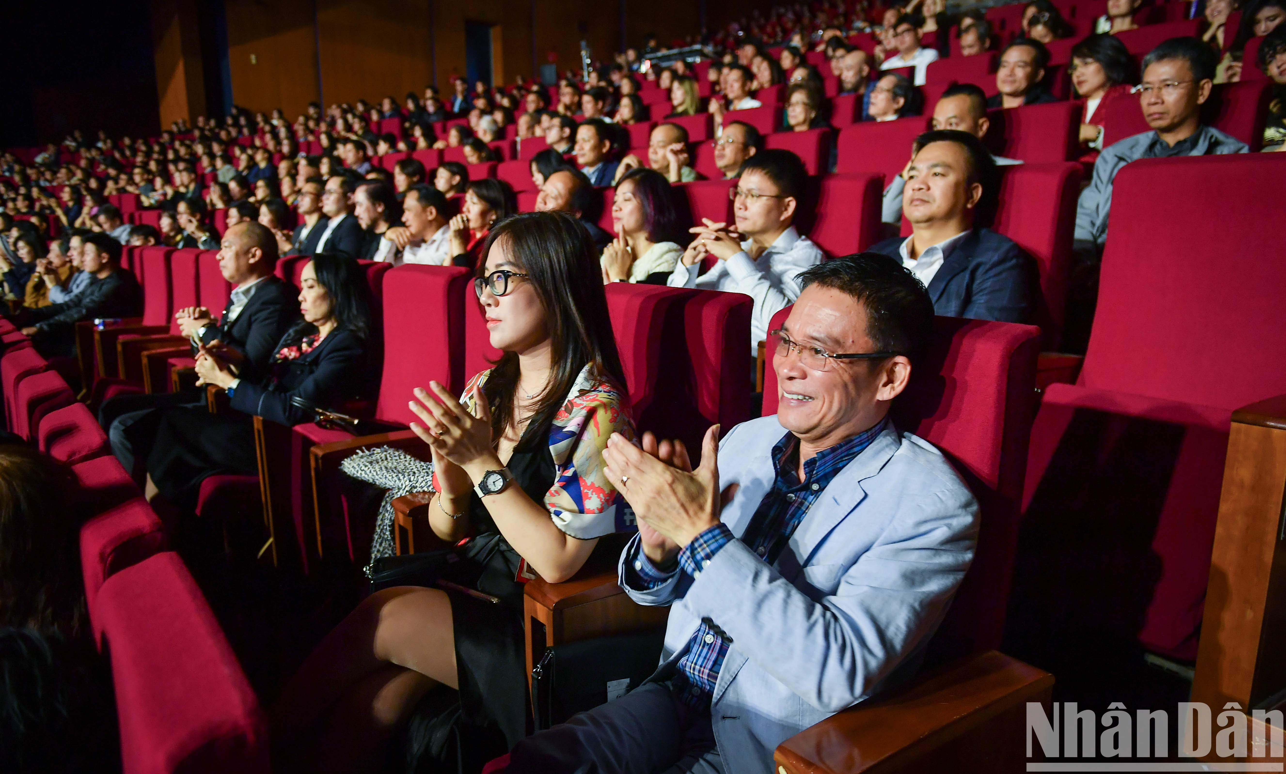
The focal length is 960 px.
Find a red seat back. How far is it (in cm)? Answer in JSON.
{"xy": [976, 444], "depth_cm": 117.9}
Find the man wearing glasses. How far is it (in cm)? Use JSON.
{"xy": [1168, 138], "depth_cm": 245.6}
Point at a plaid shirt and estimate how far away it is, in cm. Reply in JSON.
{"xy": [758, 539], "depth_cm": 122.4}
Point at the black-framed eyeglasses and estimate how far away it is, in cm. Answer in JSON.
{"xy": [818, 352], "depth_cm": 116.9}
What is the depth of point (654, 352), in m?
1.64
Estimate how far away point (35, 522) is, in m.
1.14
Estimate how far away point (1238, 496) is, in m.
1.28
